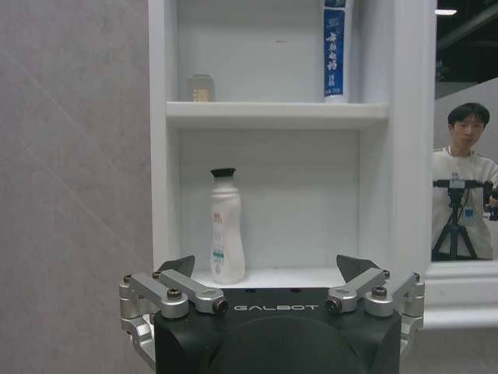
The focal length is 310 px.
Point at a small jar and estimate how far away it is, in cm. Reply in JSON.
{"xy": [201, 87], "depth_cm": 37.7}
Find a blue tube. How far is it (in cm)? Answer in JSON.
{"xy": [334, 51], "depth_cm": 41.0}
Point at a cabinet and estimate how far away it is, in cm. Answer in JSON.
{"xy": [272, 114], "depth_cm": 34.9}
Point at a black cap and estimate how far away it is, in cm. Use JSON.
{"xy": [223, 173], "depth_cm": 37.9}
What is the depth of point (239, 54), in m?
0.431
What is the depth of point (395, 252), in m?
0.352
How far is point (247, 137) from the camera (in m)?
0.443
